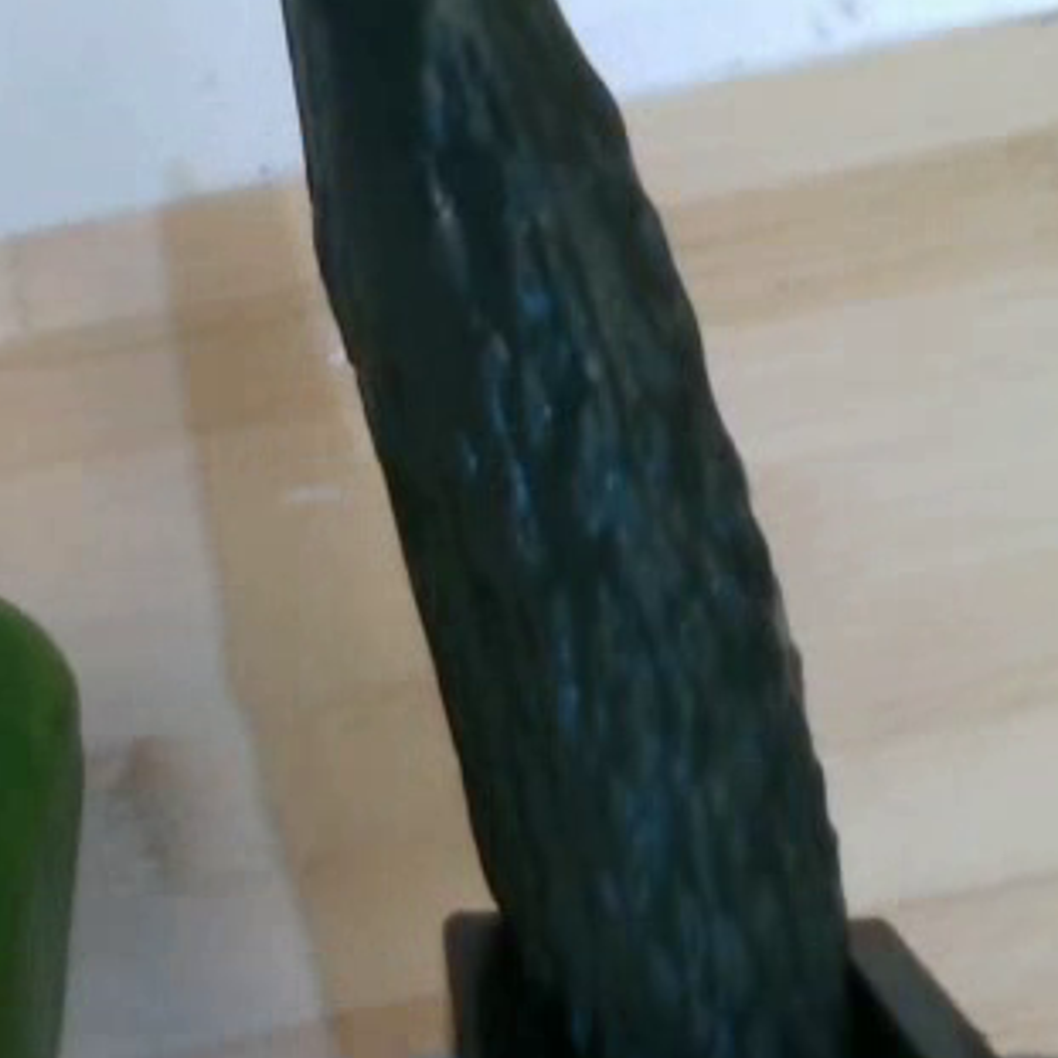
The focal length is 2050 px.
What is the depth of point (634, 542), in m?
0.156
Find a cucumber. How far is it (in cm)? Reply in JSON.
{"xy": [590, 569], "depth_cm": 15.6}
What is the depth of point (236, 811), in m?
0.311
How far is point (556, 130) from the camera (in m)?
0.161
